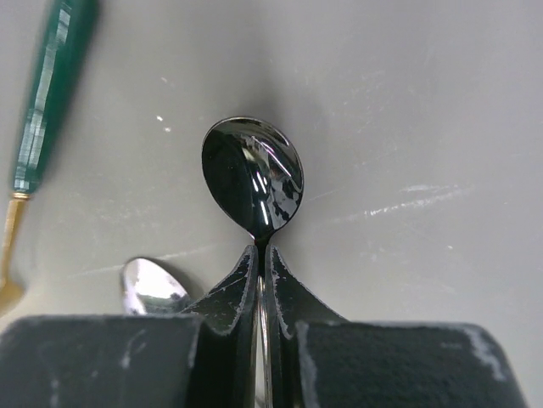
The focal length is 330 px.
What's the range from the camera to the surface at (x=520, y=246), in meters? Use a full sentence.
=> Relative to the camera, the surface at (x=520, y=246) sits at a depth of 0.145 m.
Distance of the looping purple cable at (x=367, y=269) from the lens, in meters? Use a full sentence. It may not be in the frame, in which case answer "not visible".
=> not visible
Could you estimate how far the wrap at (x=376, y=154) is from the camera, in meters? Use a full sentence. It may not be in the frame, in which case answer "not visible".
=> not visible
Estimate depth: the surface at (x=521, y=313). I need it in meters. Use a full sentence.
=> From where the picture was taken, the surface at (x=521, y=313) is about 0.158 m away.
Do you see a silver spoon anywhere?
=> Yep
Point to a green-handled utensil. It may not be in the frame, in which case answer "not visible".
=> (x=47, y=94)
